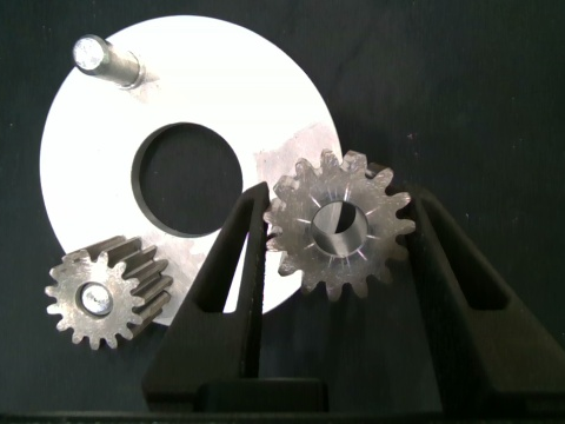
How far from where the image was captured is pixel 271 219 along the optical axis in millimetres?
104

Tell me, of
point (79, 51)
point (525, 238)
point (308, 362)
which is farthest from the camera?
point (308, 362)

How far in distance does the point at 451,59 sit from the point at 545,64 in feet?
0.124

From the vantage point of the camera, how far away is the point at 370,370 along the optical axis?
0.588 ft

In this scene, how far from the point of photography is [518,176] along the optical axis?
15.8cm

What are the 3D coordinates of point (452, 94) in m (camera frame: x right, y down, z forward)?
(0.072, -0.049, 0.158)

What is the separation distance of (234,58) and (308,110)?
0.038m

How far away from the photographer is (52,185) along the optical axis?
0.180 m

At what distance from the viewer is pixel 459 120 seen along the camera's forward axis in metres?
0.158

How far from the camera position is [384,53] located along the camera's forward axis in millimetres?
159

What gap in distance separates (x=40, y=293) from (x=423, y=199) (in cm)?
19.1

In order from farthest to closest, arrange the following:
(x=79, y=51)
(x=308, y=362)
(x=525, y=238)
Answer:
1. (x=308, y=362)
2. (x=525, y=238)
3. (x=79, y=51)

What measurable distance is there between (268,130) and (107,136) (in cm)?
7.3

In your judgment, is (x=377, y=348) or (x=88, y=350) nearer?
(x=377, y=348)

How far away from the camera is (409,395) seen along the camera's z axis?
0.585 ft

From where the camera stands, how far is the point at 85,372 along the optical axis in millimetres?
200

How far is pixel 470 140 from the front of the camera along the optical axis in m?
0.159

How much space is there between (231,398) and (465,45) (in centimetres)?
16.0

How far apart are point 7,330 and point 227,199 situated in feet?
0.451

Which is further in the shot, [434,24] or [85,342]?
[85,342]

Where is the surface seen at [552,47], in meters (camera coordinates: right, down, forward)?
(0.110, -0.067, 0.150)

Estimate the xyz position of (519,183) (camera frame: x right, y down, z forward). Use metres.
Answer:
(0.102, -0.012, 0.159)
